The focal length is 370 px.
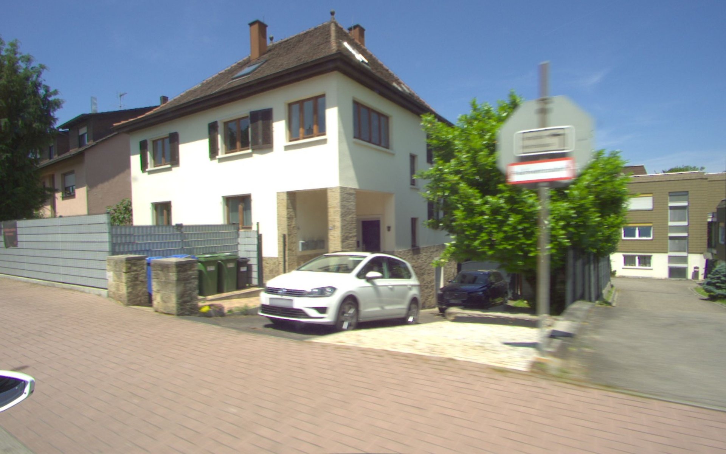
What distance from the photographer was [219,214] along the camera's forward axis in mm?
14145

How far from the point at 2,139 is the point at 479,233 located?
1428cm

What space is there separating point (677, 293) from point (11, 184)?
130ft

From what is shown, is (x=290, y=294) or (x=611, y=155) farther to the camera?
(x=611, y=155)

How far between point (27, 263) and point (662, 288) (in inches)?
1572

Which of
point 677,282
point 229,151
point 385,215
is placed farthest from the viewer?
point 677,282

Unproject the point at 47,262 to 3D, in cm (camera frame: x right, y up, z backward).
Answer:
(-861, -76, -1012)

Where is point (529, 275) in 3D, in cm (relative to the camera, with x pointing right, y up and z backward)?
(427, -102, -952)

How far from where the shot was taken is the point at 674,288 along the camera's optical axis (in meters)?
30.9

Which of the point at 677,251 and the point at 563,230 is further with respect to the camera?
the point at 677,251

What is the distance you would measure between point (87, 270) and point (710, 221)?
46.7 metres

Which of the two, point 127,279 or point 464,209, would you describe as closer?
point 127,279

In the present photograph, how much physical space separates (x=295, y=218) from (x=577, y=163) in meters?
9.82

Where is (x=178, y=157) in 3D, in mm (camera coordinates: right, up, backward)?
(-7674, 3032, -15384)

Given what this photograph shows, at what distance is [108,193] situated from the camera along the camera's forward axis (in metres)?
21.3

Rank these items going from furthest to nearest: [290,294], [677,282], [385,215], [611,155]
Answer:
1. [677,282]
2. [385,215]
3. [611,155]
4. [290,294]

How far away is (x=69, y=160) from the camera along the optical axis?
22277 millimetres

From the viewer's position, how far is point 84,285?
895 cm

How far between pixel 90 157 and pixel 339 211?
1761 centimetres

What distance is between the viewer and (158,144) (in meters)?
16.9

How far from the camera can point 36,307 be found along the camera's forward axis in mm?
7098

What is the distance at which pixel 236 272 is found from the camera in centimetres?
1093

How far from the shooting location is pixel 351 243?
11.5m
